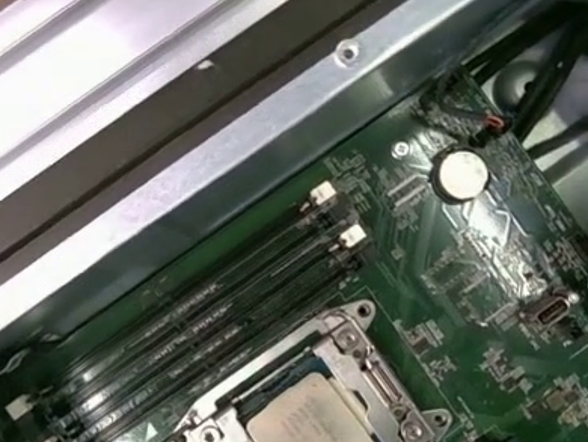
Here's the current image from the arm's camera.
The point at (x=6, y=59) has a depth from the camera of 28 cm.
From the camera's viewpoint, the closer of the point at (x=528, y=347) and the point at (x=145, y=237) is the point at (x=145, y=237).
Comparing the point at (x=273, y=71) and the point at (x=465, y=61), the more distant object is the point at (x=465, y=61).
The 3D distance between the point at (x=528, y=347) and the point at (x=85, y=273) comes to 21 cm.
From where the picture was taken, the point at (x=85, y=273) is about 10 cm away.
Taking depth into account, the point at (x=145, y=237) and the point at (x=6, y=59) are 21 cm apart.
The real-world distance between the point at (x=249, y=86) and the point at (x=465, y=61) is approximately 20 cm.
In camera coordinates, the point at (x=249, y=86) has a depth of 10 cm.
